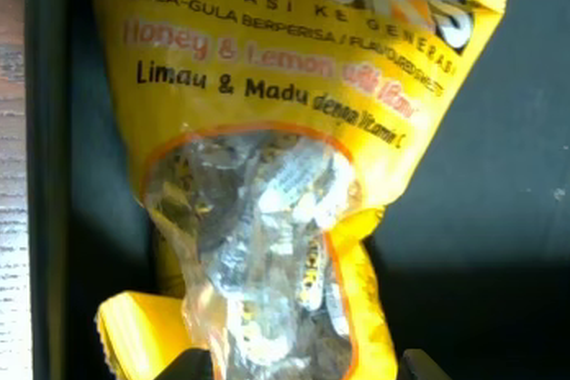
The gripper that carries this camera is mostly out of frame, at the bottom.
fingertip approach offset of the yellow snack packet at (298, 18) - 56 mm.
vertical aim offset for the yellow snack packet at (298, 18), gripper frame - Up 54 mm.
